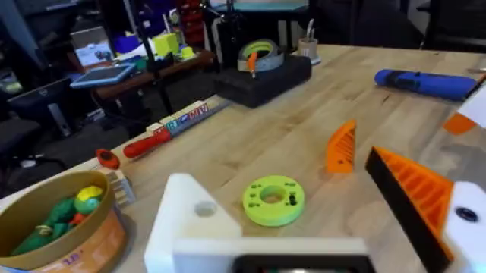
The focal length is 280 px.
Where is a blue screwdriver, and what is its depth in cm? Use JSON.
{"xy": [425, 82], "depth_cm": 58.5}
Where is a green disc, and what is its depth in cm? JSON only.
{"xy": [274, 199], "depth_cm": 41.9}
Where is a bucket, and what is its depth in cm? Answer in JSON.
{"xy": [56, 220], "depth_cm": 36.4}
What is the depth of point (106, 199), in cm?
33.7
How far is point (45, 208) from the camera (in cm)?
38.6
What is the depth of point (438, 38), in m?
1.585
